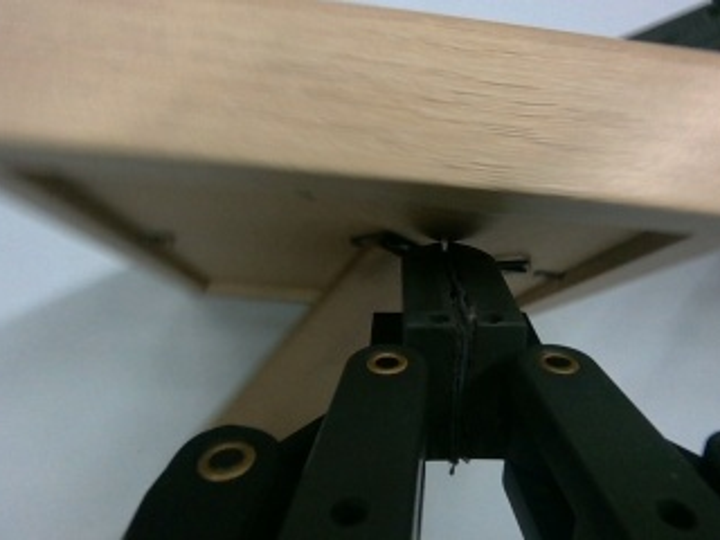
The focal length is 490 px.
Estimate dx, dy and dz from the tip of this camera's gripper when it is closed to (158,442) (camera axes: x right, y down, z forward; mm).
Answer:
(-79, 44, 38)

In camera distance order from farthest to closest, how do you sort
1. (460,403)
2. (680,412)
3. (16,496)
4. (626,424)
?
(680,412)
(16,496)
(460,403)
(626,424)

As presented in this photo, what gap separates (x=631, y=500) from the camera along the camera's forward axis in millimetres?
46

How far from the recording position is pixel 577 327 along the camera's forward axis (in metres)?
0.179

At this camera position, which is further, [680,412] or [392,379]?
[680,412]

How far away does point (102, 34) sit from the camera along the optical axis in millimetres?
87

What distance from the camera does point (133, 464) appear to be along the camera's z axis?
0.147m

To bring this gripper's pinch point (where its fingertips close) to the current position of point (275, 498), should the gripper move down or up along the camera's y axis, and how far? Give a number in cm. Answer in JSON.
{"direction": "down", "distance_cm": 1.9}

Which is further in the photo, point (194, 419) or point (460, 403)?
point (194, 419)

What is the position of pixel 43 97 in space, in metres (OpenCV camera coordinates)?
(-0.052, -0.029, 0.085)

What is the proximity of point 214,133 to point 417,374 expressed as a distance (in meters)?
0.046

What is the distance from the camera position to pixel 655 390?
16.6cm

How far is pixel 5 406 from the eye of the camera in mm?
156

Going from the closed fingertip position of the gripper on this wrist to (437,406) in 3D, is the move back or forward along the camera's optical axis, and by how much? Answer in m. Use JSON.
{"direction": "back", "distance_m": 0.035}

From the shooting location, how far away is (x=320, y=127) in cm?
7.2

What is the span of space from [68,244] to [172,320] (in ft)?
0.179

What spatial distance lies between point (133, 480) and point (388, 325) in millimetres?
101

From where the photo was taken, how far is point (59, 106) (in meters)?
0.085

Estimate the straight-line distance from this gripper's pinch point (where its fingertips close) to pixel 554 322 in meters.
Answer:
0.088

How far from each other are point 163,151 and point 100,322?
0.367 feet

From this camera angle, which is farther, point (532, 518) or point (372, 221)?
point (372, 221)

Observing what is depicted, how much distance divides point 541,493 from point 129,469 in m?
0.124

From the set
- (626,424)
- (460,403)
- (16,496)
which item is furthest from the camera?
(16,496)

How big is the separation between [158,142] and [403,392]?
0.187 ft

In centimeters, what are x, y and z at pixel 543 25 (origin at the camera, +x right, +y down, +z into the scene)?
(12.1, -16.1, 31.2)

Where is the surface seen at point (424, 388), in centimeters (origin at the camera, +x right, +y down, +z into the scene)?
(0.9, 1.6, 6.6)

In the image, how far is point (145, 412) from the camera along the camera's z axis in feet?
0.511
